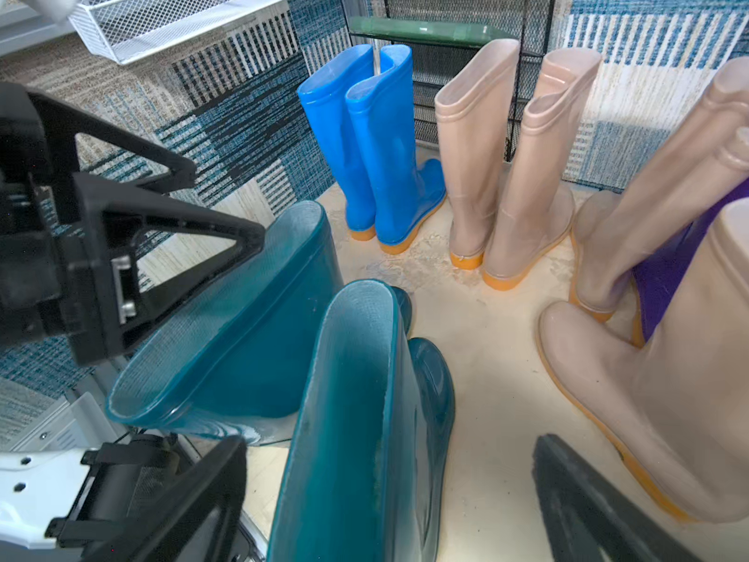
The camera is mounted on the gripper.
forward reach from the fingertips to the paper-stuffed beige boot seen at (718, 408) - 0.091 metres
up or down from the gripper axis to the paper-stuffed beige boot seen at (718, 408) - down
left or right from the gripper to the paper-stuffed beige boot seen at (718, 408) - right
